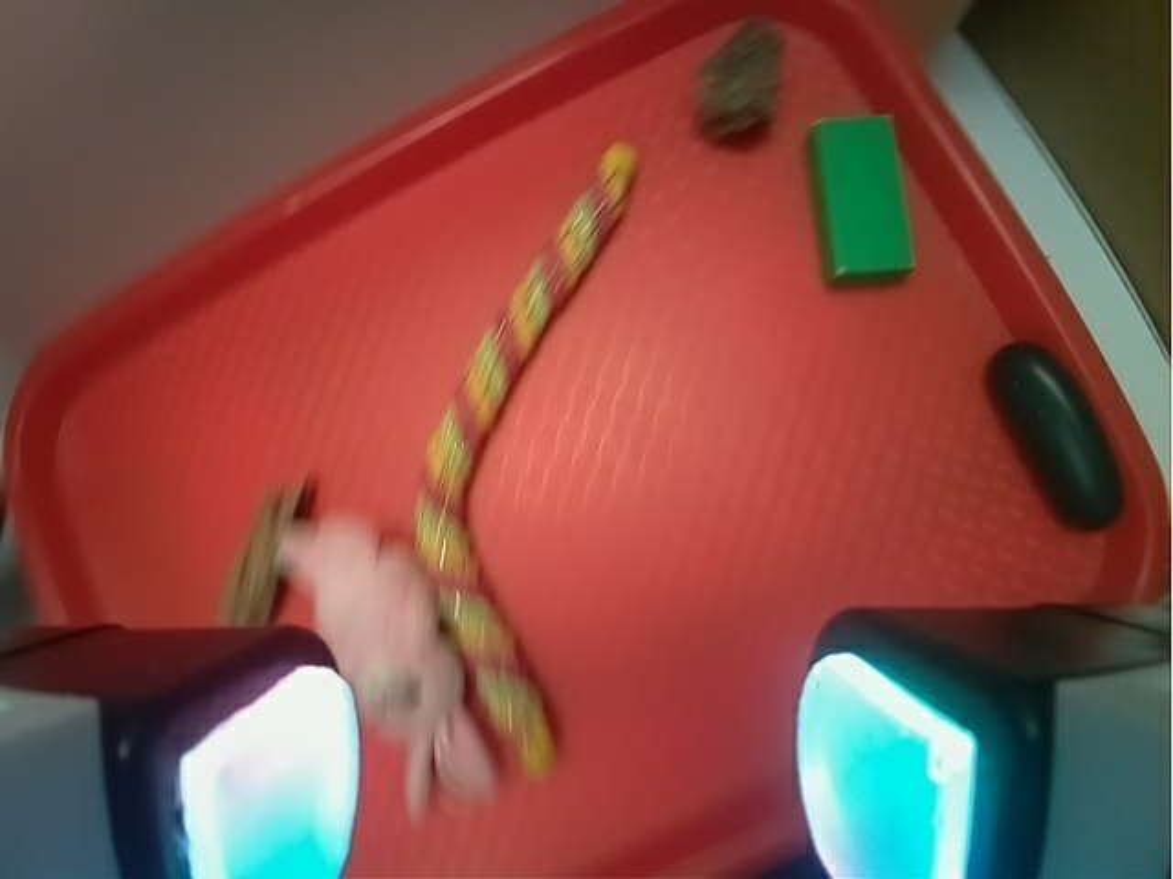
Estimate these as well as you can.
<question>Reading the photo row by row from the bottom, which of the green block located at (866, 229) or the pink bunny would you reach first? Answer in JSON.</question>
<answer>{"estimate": "the pink bunny"}</answer>
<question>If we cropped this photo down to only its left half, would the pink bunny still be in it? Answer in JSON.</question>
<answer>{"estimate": "yes"}</answer>
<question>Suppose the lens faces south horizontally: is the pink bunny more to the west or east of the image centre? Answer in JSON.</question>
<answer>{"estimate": "east"}</answer>
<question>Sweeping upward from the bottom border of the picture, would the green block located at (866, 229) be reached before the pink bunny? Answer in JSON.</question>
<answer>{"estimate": "no"}</answer>
